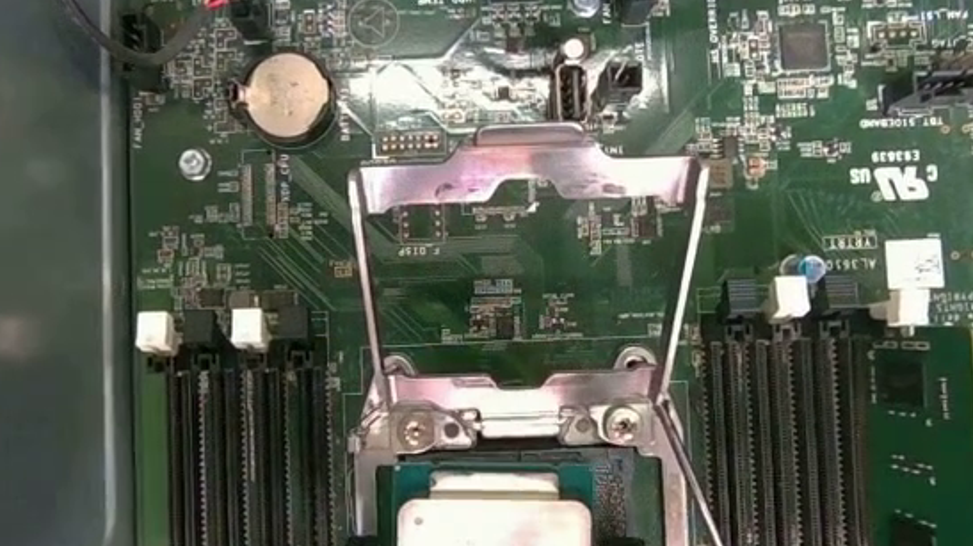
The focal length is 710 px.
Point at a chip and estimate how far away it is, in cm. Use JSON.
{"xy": [803, 41], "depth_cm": 16.6}
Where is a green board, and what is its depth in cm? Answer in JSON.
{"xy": [828, 175], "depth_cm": 16.4}
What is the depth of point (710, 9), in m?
0.167
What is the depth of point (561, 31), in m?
0.168
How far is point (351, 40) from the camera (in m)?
0.169
